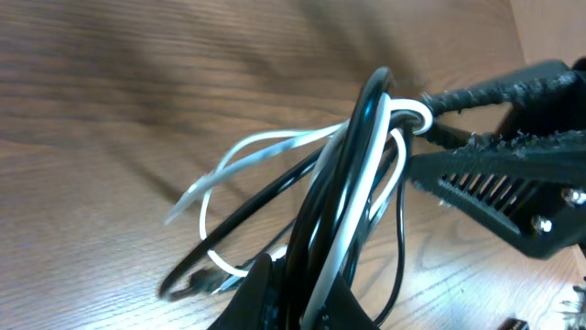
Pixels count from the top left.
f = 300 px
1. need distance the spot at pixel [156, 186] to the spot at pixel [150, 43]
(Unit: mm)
124 millimetres
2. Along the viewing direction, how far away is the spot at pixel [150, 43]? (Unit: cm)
25.6 centimetres
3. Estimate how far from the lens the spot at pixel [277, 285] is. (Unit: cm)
7.7 centimetres
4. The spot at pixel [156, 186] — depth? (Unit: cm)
24.3 centimetres
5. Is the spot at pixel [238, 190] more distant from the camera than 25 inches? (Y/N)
N
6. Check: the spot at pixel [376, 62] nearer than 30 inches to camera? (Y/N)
Y
